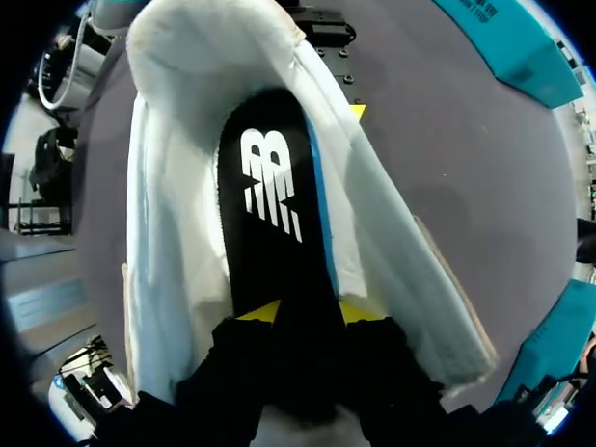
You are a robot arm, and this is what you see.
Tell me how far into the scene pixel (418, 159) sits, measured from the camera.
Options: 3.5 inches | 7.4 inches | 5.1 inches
5.1 inches
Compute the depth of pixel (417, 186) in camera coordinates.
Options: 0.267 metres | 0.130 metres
0.130 metres
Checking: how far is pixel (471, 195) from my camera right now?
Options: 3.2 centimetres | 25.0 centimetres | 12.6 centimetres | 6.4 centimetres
12.6 centimetres
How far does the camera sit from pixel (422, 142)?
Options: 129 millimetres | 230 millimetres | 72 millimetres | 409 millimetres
129 millimetres
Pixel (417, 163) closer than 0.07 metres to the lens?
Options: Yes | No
No
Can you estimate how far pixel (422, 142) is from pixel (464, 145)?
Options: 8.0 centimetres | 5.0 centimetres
5.0 centimetres
